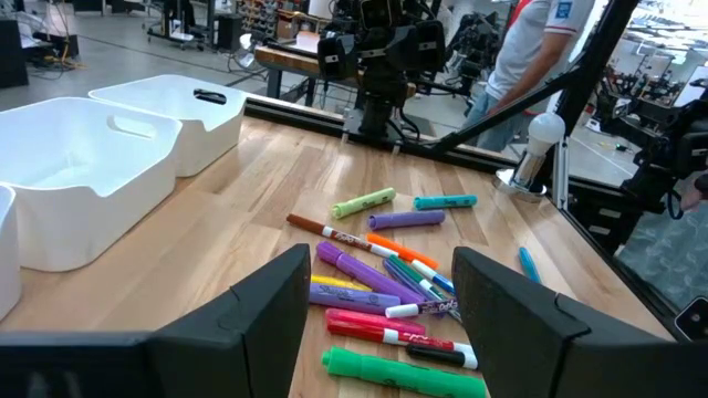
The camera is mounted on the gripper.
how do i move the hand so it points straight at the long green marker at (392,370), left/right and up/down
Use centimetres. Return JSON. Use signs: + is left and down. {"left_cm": -1.5, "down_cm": 14.6}
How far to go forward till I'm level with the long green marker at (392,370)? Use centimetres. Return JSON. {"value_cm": 10.3}
